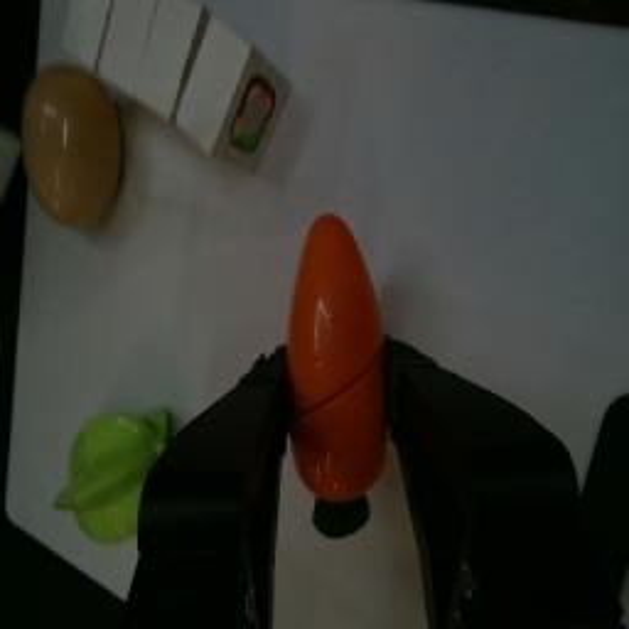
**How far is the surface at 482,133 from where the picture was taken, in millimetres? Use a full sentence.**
Measured from the camera, the surface at 482,133 is 153 millimetres away.

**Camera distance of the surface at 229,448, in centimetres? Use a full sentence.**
The surface at 229,448 has a depth from the camera of 8.1 centimetres.

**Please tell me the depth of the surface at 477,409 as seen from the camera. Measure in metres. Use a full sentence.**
Measured from the camera, the surface at 477,409 is 0.089 metres away.

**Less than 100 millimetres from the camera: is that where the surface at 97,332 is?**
No.

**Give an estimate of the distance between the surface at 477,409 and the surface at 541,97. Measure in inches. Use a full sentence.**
The surface at 477,409 and the surface at 541,97 are 4.3 inches apart.

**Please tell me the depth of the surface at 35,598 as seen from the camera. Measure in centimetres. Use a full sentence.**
The surface at 35,598 is at a depth of 27.3 centimetres.

